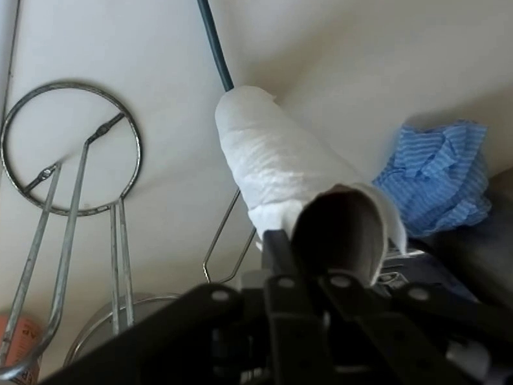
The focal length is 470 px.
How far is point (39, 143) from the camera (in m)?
0.419
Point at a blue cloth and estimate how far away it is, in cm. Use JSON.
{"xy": [432, 179], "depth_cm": 45.6}
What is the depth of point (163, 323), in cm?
10.9
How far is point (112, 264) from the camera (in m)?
0.471
